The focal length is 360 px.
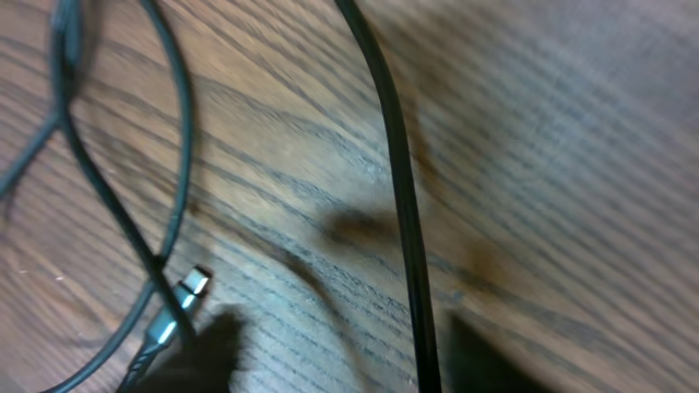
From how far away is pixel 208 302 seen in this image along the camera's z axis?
138 mm

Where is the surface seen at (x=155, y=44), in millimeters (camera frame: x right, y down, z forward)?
(-67, -53, 124)

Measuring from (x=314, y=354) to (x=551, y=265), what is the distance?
8.7 centimetres

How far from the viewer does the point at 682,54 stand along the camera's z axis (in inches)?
3.60

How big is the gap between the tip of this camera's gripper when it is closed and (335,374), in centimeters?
4.9

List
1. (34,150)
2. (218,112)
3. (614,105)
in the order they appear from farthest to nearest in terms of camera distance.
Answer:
(34,150) → (218,112) → (614,105)

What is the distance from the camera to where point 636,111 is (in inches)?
3.77

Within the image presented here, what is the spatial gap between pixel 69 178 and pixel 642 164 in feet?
0.658

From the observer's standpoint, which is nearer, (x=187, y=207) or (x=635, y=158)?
(x=635, y=158)

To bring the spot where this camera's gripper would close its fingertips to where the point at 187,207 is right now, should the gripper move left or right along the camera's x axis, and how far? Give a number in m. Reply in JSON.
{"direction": "left", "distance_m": 0.059}

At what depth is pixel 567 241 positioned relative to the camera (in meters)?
0.106

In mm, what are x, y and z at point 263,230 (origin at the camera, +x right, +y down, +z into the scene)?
(-30, 13, 127)

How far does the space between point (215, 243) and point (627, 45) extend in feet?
0.468

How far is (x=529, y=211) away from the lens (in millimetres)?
106

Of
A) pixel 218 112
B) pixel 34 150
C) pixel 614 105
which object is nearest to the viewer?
pixel 614 105

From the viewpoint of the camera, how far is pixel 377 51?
0.106 meters

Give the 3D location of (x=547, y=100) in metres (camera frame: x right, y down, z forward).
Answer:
(0.057, -0.027, 0.100)

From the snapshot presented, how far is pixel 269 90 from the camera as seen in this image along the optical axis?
4.64 inches

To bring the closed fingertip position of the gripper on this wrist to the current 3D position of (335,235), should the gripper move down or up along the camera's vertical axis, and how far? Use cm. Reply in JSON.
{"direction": "up", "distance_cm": 2.1}

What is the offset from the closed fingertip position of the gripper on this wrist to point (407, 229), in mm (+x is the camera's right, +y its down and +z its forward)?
(20, -24, 17)

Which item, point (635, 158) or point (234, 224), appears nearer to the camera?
point (635, 158)

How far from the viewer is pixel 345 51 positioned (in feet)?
0.361

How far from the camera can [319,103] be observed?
115 millimetres

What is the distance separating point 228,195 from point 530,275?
0.342 feet

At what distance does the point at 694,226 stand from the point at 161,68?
17.3 centimetres

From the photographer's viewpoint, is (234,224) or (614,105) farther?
(234,224)

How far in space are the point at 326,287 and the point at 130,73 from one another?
105 mm
